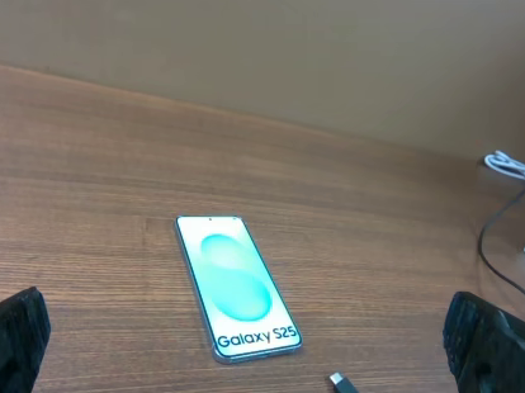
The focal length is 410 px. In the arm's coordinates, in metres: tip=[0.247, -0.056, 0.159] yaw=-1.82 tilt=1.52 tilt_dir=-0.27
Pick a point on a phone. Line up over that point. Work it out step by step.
Phone: at (254, 331)
Where the gripper would land: below the image
Gap right in the image ≈ 0.058 m
Gap up in the image ≈ 0.136 m
Image right, in the arm's axes = (cos(yaw), sin(yaw)) = (cos(-1.82), sin(-1.82)) = (-0.247, -0.969)
Image up, in the arm's axes = (-sin(yaw), cos(yaw)) = (0.969, -0.247)
Move = gap right × image right + gap up × image up = 0.058 × (-0.247, -0.969) + 0.136 × (0.969, -0.247) = (0.117, -0.090) m
New position = tip + move = (0.247, -0.056) + (0.117, -0.090) = (0.364, -0.146) m
Length of the move = √(0.117² + (-0.090)²) = 0.148 m
Lined up before the move (within 0.02 m)? 0.148 ≥ 0.02, so no
